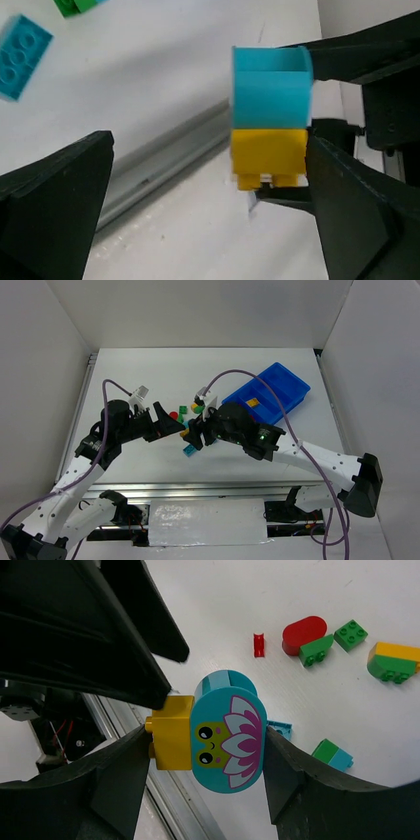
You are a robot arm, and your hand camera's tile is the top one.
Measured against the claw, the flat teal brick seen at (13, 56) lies left.
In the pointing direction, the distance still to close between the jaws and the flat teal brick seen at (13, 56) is 13.1 centimeters.
